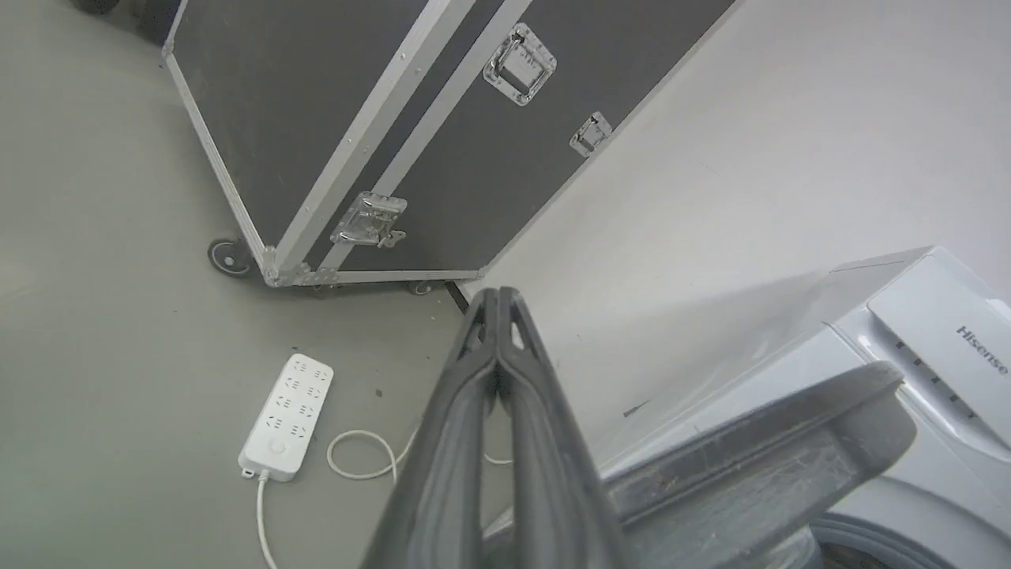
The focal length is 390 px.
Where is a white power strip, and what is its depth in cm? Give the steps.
Location: (285, 418)
Opposite edges: (262, 408), (313, 430)
Size in pixels = sqrt((313 - 262)^2 + (430 - 408)^2) = 56 px
Physical size ≈ 9.9 cm
Distance = focal length * physical size / size in pixels = 390 * 9.9 / 56 = 68.9 cm
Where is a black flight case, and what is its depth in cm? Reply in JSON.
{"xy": [380, 118], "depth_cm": 66.6}
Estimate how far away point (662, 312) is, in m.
1.06
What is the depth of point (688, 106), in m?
1.04
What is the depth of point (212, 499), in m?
0.57
